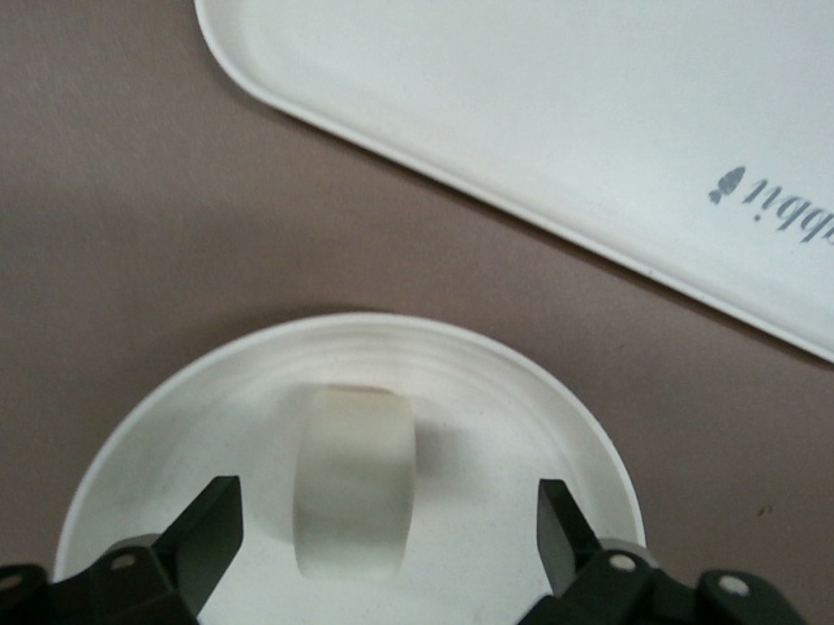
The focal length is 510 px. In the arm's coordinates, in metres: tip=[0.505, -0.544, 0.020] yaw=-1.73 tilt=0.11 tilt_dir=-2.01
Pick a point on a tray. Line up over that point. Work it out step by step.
Tray: at (560, 119)
Spot straight below the gripper: (389, 508)
Offset right in the image ~ 0.065 m
Offset up in the image ~ 0.128 m
Image right, in the arm's axes = (cos(yaw), sin(yaw)) = (cos(-1.73), sin(-1.73)) = (-0.159, -0.987)
Image up, in the arm's axes = (-sin(yaw), cos(yaw)) = (0.987, -0.159)
Move = offset right * image right + offset up * image up = 0.065 * (-0.159, -0.987) + 0.128 * (0.987, -0.159) = (0.116, -0.085) m
Target = tip + move = (0.505, -0.544) + (0.116, -0.085) = (0.621, -0.629) m
Length of the move = sqrt(0.116**2 + (-0.085)**2) = 0.144 m
Lined up to begin with (within 0.02 m)? 0.144 >= 0.02, so no
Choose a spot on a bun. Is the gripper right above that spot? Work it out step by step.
Bun: at (351, 483)
Spot straight below the gripper: (389, 508)
Offset right in the image ~ -0.011 m
Offset up in the image ~ 0.017 m
Image right, in the arm's axes = (cos(yaw), sin(yaw)) = (cos(-1.73), sin(-1.73)) = (-0.159, -0.987)
Image up, in the arm's axes = (-sin(yaw), cos(yaw)) = (0.987, -0.159)
Move = offset right * image right + offset up * image up = -0.011 * (-0.159, -0.987) + 0.017 * (0.987, -0.159) = (0.019, 0.008) m
Target = tip + move = (0.505, -0.544) + (0.019, 0.008) = (0.524, -0.536) m
Length of the move = sqrt(0.019**2 + 0.008**2) = 0.021 m
Lined up (within 0.02 m)? 0.021 >= 0.02, so no
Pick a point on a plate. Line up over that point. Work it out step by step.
Plate: at (194, 431)
Spot straight below the gripper: (389, 508)
Offset right in the image ~ -0.064 m
Offset up in the image ~ 0.025 m
Image right, in the arm's axes = (cos(yaw), sin(yaw)) = (cos(-1.73), sin(-1.73)) = (-0.159, -0.987)
Image up, in the arm's axes = (-sin(yaw), cos(yaw)) = (0.987, -0.159)
Move = offset right * image right + offset up * image up = -0.064 * (-0.159, -0.987) + 0.025 * (0.987, -0.159) = (0.035, 0.059) m
Target = tip + move = (0.505, -0.544) + (0.035, 0.059) = (0.540, -0.485) m
Length of the move = sqrt(0.035**2 + 0.059**2) = 0.069 m
Lined up to begin with (within 0.02 m)? 0.069 >= 0.02, so no
